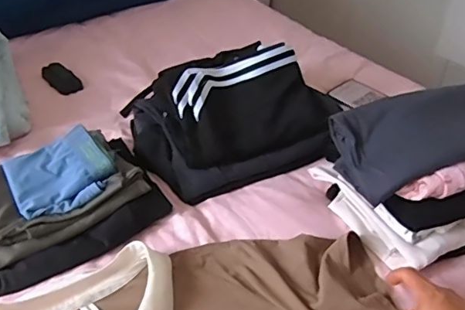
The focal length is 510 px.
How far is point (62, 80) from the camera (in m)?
1.073
